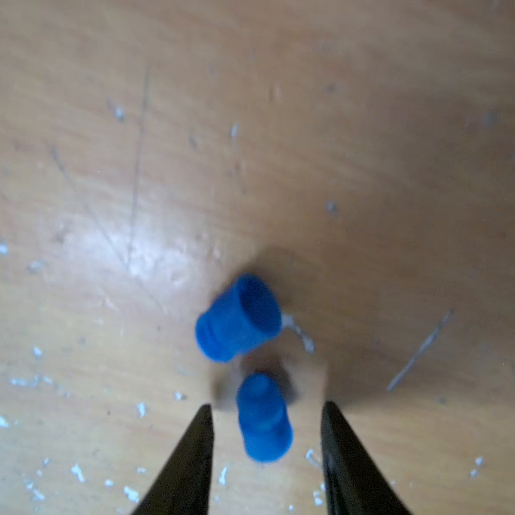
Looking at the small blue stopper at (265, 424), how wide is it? Roughly 0.6 inches.
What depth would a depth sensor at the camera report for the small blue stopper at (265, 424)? Roughly 3.2 inches.
